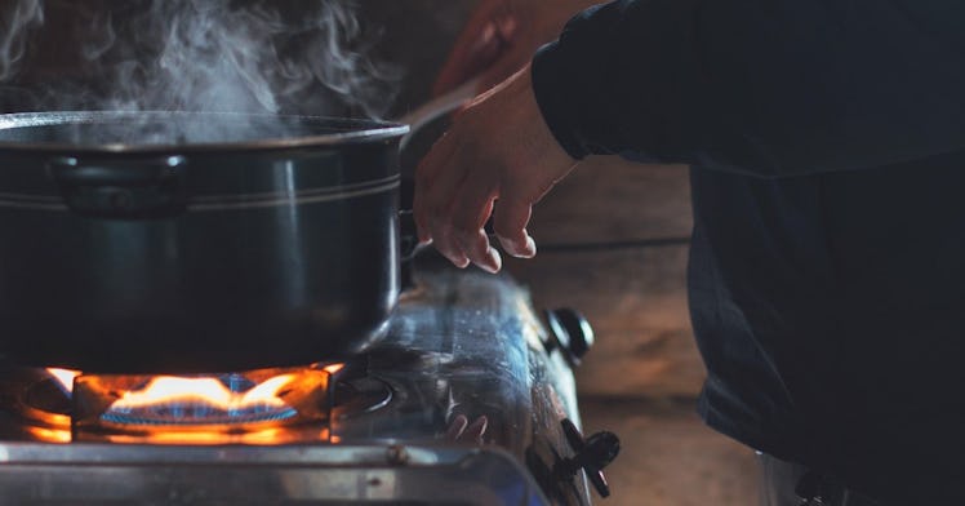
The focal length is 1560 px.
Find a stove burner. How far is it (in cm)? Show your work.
Pixel: (201, 403)
Endpoints: (101, 416), (297, 411)
Size in the image = √((297 − 101)² + (416 − 411)²) = 196 px
True size ≈ 13.4 cm
Depth = focal length × true size / size in the image = 1560 × 13.4 / 196 = 106.7 cm
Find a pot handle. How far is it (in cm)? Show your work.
Pixel: (123, 186)
Endpoints: (57, 183), (183, 190)
Size in the image = √((183 − 57)² + (190 − 183)²) = 126 px
True size ≈ 7.6 cm
Depth = focal length × true size / size in the image = 1560 × 7.6 / 126 = 94.1 cm
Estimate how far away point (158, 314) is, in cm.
97.1
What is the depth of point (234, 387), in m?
1.086
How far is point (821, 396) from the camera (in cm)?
119.2
